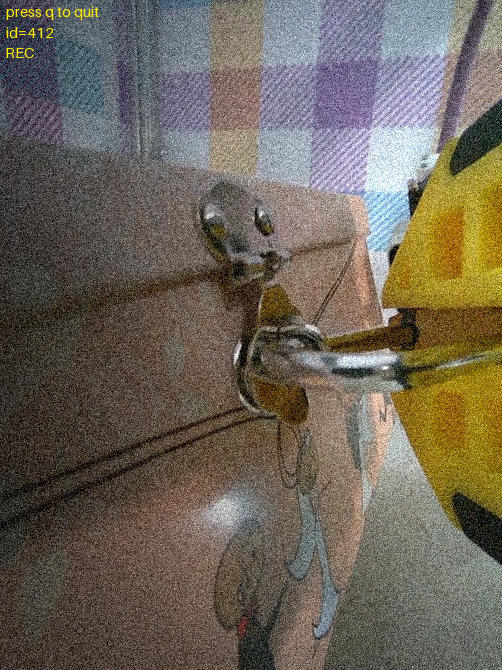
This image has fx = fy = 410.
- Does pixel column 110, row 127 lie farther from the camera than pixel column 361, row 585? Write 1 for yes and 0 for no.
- 1
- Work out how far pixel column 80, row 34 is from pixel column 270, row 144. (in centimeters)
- 30.6cm.
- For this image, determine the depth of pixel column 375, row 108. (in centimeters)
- 58.5cm.
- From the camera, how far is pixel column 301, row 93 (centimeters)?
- 61.5cm.
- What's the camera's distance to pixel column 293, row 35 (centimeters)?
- 59.7cm.
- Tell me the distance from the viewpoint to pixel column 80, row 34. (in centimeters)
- 57.0cm.
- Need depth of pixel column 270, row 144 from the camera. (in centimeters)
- 65.3cm.
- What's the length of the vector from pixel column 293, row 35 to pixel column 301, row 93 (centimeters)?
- 7.9cm.
